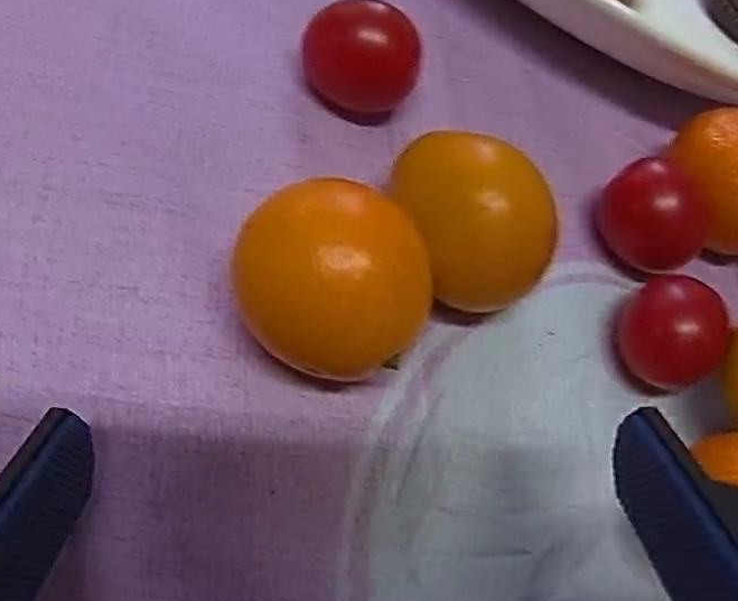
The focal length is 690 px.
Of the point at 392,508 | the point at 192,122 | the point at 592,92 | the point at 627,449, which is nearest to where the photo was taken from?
the point at 627,449

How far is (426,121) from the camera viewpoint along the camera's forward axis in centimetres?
18.4

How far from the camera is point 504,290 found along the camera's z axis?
146 millimetres

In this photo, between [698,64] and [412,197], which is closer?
[412,197]

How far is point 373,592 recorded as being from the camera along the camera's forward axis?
12.5 cm

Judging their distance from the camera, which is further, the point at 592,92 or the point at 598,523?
the point at 592,92

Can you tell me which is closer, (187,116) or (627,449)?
(627,449)

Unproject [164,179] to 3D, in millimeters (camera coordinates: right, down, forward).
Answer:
(-47, -27, 150)

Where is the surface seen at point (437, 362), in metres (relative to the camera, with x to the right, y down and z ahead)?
(0.015, 0.014, 0.152)

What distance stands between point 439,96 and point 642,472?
0.12 meters

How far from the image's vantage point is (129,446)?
0.12 m

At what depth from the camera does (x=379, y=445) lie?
0.456ft

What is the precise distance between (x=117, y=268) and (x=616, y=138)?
0.512ft

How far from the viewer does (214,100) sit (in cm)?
16.5

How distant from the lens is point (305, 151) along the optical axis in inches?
6.56

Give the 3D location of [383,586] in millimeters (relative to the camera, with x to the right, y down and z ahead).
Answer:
(3, 56, 126)

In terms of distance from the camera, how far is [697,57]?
0.18 meters

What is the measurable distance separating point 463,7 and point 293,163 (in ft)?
0.31

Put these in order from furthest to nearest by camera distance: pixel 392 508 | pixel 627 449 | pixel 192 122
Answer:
1. pixel 192 122
2. pixel 392 508
3. pixel 627 449

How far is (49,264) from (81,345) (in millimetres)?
20

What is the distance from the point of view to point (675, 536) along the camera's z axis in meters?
0.09

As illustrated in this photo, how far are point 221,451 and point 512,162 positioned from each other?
8.4 cm

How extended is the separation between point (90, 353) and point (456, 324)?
0.08 m
